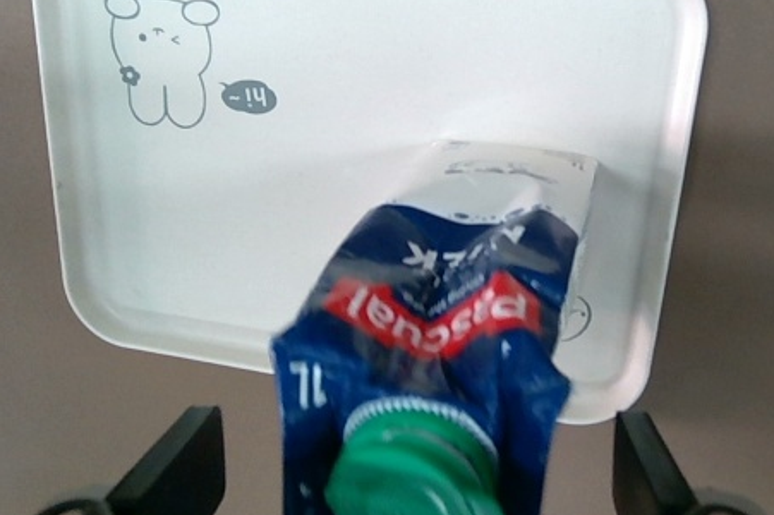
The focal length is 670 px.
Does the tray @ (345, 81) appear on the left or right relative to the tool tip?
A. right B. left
B. left
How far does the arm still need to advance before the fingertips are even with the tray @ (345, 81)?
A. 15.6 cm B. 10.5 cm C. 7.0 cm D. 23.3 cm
A. 15.6 cm
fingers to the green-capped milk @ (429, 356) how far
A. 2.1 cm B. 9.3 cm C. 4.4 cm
C. 4.4 cm
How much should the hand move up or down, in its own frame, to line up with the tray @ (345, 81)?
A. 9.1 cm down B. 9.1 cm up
B. 9.1 cm up
